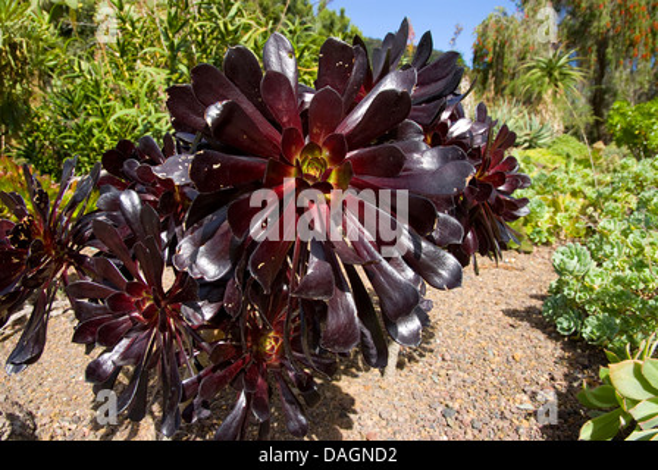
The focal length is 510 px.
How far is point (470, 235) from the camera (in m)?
0.579
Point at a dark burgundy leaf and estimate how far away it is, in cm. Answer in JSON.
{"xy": [367, 323], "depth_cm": 44.7}
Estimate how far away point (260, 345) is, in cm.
57.3
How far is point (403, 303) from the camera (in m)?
0.408
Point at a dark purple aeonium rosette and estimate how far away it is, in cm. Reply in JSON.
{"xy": [317, 187], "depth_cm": 42.3}
